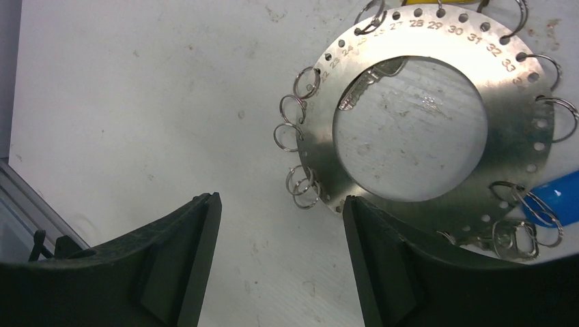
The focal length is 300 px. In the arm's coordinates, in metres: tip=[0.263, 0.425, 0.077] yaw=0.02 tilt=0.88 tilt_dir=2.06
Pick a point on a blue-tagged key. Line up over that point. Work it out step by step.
Blue-tagged key: pixel (558, 192)
Where the gripper would land: (326, 179)
Offset right in the image ≈ 0.124 m
Offset up in the image ≈ 0.005 m (as if seen from straight overhead; perspective puts the point's pixel below the landing spot)
Image right, in the arm's axes = (cos(yaw), sin(yaw)) = (cos(0.02), sin(0.02)) = (1.000, 0.020)
Image up, in the arm's axes = (-sin(yaw), cos(yaw)) = (-0.020, 1.000)
Move = offset right × image right + offset up × image up = 0.124 × (1.000, 0.020) + 0.005 × (-0.020, 1.000) = (0.124, 0.007) m
Target = tip + move = (0.263, 0.425) + (0.124, 0.007) = (0.387, 0.432) m
Distance to move = √(0.124² + 0.007²) = 0.124 m
Lined up already (within 0.02 m)? 0.124 ≥ 0.02, so no
